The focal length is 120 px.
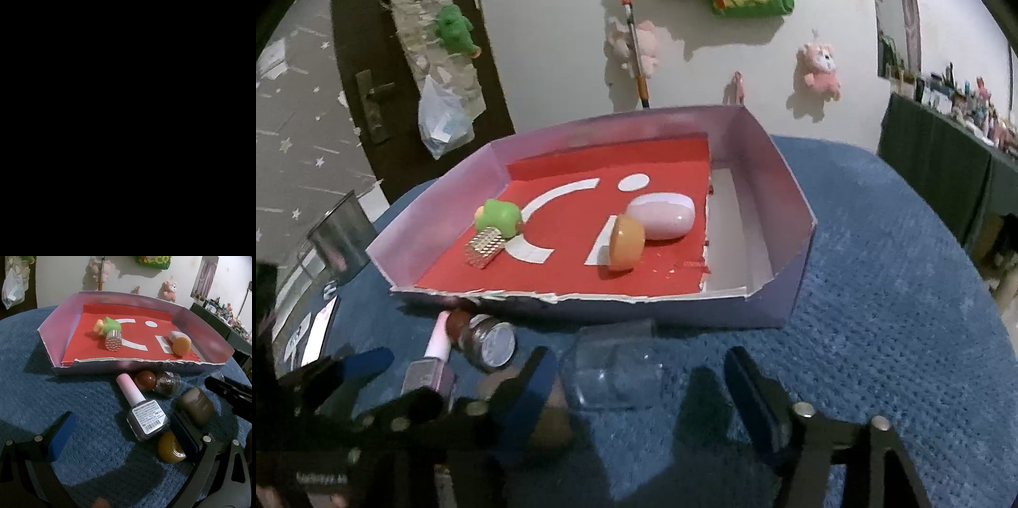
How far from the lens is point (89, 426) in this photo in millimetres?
109

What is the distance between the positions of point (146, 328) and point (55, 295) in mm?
1199

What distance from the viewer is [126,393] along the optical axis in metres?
0.130

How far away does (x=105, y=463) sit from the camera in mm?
89

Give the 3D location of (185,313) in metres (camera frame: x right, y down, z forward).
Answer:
(0.182, -0.206, 0.287)

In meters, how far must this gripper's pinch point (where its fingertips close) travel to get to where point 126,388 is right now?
0.026

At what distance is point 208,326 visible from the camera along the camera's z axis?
0.218 meters

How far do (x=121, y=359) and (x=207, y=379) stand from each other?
4.76 inches

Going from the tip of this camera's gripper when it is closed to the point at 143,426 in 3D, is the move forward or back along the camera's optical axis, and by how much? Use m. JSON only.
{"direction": "back", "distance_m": 0.031}

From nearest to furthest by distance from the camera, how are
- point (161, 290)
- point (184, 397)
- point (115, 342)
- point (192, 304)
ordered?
point (184, 397), point (115, 342), point (161, 290), point (192, 304)

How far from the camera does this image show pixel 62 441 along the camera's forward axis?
0.246 ft

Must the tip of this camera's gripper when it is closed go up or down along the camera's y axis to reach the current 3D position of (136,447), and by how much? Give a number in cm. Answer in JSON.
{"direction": "down", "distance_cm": 3.1}

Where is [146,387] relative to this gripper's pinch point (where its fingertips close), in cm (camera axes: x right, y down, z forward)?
(2.9, -2.6, 0.5)

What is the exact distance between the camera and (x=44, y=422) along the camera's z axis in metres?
0.099

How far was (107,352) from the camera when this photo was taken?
0.176m

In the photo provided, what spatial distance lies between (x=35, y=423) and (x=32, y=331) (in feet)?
0.727

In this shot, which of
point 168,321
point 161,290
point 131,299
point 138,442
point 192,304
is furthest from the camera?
point 192,304

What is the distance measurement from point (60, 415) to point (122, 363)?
0.281 feet

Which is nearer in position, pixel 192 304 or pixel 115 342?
pixel 115 342

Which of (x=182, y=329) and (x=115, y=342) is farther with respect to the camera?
(x=182, y=329)

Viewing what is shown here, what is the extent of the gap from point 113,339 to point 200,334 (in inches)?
9.38

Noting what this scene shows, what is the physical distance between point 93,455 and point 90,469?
0.049ft

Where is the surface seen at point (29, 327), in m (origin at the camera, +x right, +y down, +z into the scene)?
(-0.245, -0.139, 0.205)

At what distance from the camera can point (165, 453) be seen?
0.306 ft

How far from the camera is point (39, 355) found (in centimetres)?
15.3

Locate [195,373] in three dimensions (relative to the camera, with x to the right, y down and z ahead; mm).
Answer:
(122, -15, 185)
